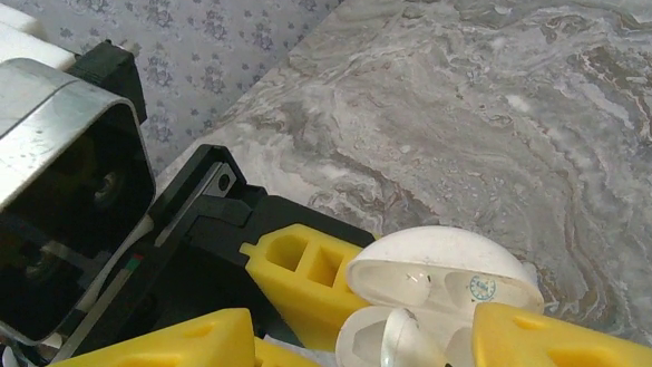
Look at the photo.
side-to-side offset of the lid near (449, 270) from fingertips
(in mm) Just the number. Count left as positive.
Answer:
-19
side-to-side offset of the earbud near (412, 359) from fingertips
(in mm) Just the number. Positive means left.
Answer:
-10
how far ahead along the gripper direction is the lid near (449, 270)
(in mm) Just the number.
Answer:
7
